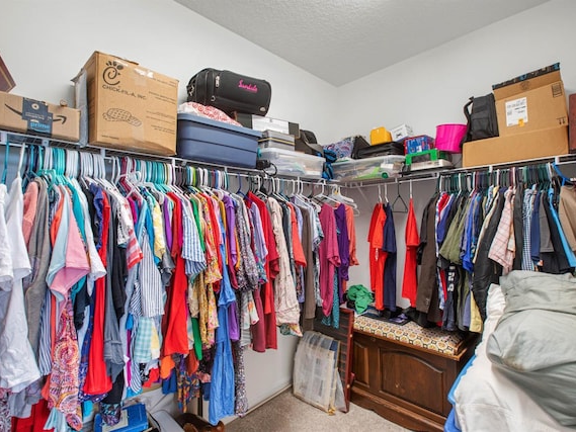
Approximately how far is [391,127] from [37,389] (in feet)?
9.64

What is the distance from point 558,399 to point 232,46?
8.75ft

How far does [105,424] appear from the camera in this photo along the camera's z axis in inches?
62.9

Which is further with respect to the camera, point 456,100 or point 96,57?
point 456,100

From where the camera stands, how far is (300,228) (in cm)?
214

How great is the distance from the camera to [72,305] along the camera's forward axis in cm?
122

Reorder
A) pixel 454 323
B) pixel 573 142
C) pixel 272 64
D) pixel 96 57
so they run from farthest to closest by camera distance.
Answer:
pixel 272 64
pixel 454 323
pixel 573 142
pixel 96 57

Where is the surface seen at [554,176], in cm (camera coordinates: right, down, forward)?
(157, -23, 183)

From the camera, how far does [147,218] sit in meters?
1.44

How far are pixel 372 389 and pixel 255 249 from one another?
1606 mm

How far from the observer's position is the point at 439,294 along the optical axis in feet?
7.22

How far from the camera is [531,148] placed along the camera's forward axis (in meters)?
1.86

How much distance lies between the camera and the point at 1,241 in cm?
106

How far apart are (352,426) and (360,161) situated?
2.03 m

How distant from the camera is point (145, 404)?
1883mm

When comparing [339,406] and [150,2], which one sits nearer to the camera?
[150,2]

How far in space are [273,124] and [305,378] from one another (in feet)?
6.90

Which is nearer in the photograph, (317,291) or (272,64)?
(317,291)

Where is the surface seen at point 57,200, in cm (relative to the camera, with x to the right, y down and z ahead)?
(-92, -6, 124)

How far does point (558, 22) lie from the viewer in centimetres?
203

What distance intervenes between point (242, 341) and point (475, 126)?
82.4 inches

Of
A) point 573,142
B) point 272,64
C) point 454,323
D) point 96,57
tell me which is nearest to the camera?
point 96,57

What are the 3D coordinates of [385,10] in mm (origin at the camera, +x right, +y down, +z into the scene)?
(672, -1421, 2149)
